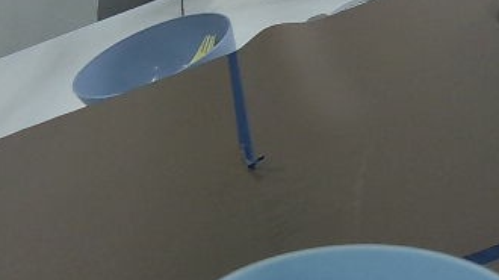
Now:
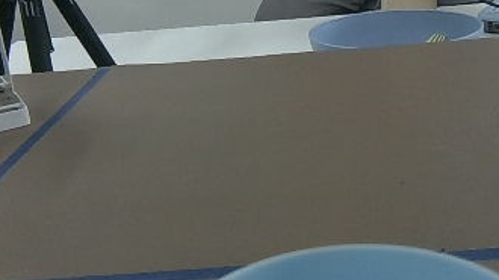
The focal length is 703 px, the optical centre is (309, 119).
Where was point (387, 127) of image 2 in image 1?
[70, 231]
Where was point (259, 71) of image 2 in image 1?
[0, 162]
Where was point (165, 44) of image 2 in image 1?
out of view
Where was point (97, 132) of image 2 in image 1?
out of view
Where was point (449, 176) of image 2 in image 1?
out of view
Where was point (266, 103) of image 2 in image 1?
out of view
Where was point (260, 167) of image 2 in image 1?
out of view
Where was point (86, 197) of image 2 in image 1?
out of view
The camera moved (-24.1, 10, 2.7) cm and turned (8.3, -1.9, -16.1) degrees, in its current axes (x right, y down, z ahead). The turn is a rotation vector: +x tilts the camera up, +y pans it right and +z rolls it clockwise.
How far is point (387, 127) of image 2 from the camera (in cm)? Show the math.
Match in image 1: (70, 231)
Lens distortion: small
Without the rotation = (70, 231) rotated by (-8.3, 1.9, 16.1) degrees = (53, 266)
Parallax in x = 53 - 387 = -334 px
Pixels from centre = 53 - 309 = -256 px
Depth = (focal length · move right - pixels from centre · move ahead) / parallax = (703 · (-24.1) - (-256) · 2.7) / (-334) = (-16942.3 - (-691.2)) / (-334) = -16251.1 / (-334) = 48.7 cm
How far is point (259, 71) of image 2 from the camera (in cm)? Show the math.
Match in image 1: (0, 162)
Lens distortion: small
Without the rotation = (0, 162) rotated by (-8.3, 1.9, 16.1) degrees = (10, 178)
Parallax in x = 10 - 259 = -249 px
Pixels from centre = 10 - 309 = -299 px
Depth = (focal length · move right - pixels from centre · move ahead) / parallax = (703 · (-24.1) - (-299) · 2.7) / (-249) = (-16942.3 - (-807.3)) / (-249) = -16135 / (-249) = 64.8 cm
